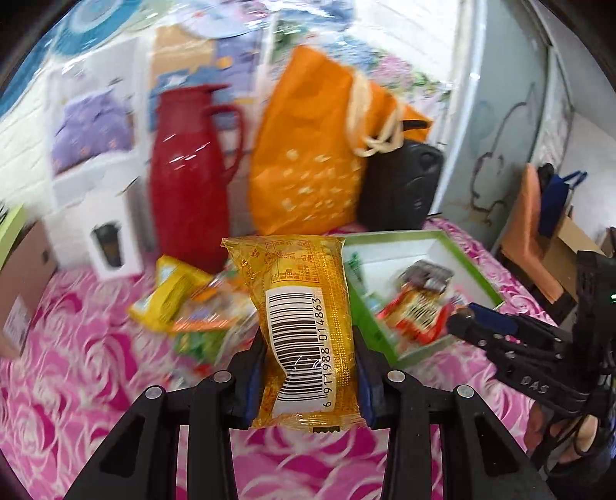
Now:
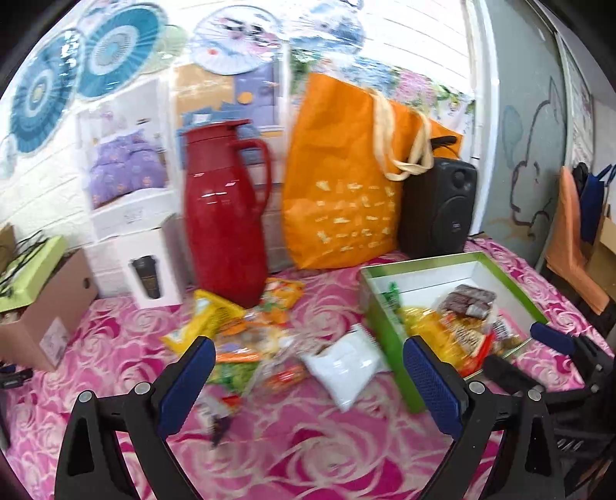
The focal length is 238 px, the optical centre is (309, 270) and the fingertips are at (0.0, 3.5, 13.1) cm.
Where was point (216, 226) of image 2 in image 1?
[181, 191]
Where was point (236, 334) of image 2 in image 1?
[204, 302]
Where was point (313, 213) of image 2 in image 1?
[279, 181]
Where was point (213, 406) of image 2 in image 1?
[186, 376]
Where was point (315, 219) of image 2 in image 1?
[281, 188]
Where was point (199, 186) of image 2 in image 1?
[167, 149]
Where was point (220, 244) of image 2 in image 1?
[184, 209]
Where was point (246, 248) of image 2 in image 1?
[210, 214]
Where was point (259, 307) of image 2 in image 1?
[224, 273]
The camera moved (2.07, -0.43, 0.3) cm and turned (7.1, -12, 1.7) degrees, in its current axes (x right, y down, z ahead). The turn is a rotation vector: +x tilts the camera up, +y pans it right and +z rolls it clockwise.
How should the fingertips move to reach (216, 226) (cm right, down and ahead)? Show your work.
Same point in image 1: (181, 191)
Lens distortion: too large to triangulate
Estimated depth ≈ 31.9 cm
Right of the camera ≈ -13.4 cm
Down from the camera ≈ -6.2 cm
Offset = (right, down, depth) − fingertips = (-13.4, -6.2, 31.9) − (0.0, 3.5, 13.1) = (-13.4, -9.7, 18.8) cm
Between the fingers? no
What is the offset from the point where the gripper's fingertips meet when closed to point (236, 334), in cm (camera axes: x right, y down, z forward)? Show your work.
Same point in image 1: (204, 302)
Lens distortion: too large to triangulate
Estimated depth ≈ 25.1 cm
Right of the camera ≈ -8.1 cm
Down from the camera ≈ 7.3 cm
Offset = (right, down, depth) − fingertips = (-8.1, 7.3, 25.1) − (0.0, 3.5, 13.1) = (-8.1, 3.8, 12.0) cm
Between the fingers? no
